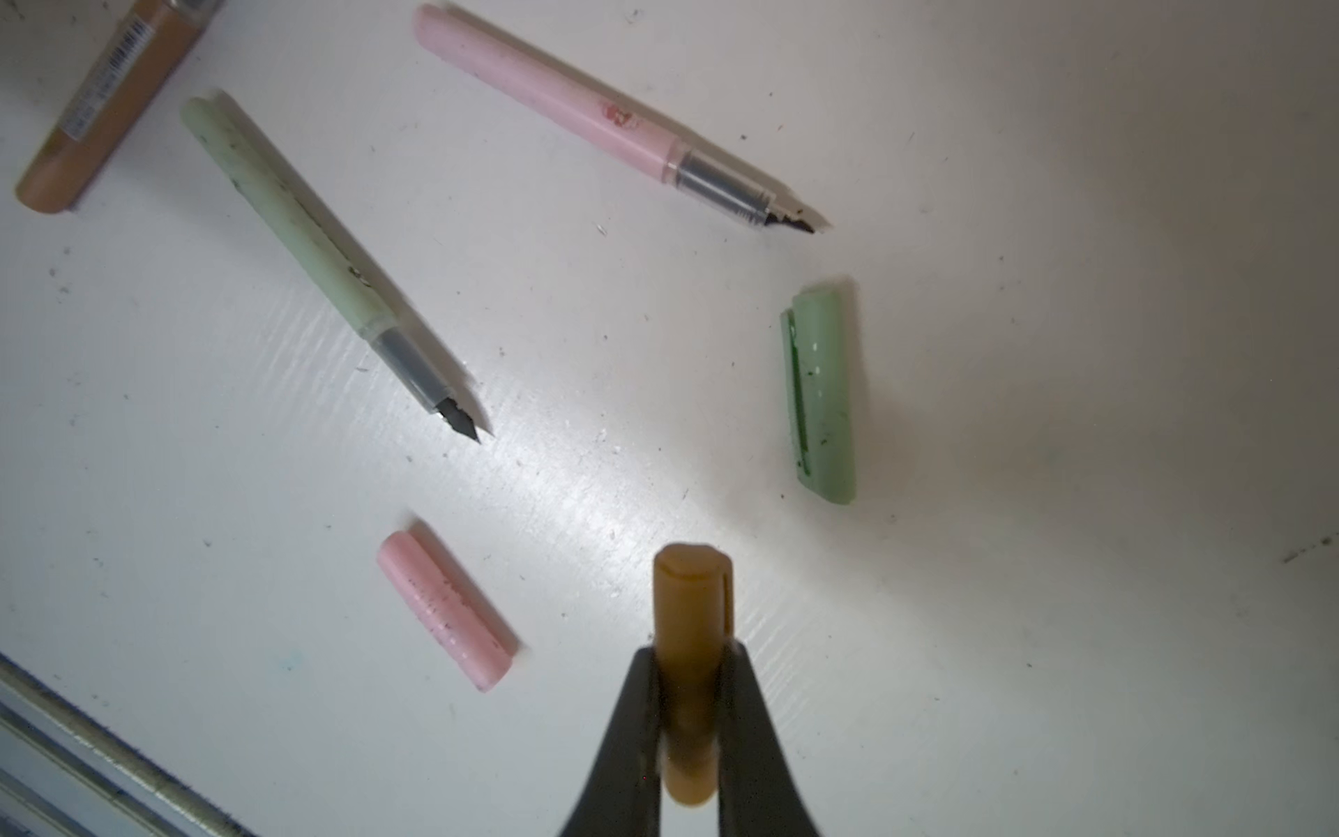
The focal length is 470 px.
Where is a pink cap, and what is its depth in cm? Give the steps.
Pixel: (429, 594)
Endpoints: (384, 540), (502, 677)
Size in pixels = √((502 − 384)² + (677 − 540)²) = 181 px
True size ≈ 5.7 cm
Depth = focal length × true size / size in pixels = 470 × 5.7 / 181 = 14.8 cm
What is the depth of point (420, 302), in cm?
14.8
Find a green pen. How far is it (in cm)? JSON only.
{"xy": [258, 181], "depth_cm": 13.8}
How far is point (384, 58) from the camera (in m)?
0.137
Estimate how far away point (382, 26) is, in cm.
13.5
